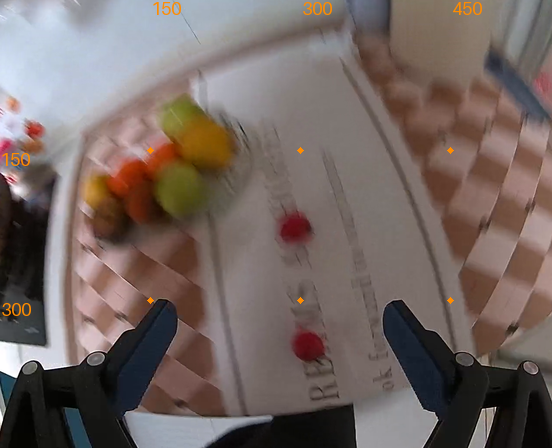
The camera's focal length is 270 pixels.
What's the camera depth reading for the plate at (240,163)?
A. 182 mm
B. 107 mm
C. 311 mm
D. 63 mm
C
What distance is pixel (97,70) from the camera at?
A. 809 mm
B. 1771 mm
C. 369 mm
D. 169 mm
C
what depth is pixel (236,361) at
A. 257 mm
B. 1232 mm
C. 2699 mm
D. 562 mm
A
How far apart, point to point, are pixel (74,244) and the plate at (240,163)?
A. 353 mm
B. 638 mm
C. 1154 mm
A
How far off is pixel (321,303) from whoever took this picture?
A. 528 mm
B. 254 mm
B
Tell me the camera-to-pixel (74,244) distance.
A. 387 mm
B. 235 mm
A
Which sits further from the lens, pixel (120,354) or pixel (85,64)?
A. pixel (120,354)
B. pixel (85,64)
B
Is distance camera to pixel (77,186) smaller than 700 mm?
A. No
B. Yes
B
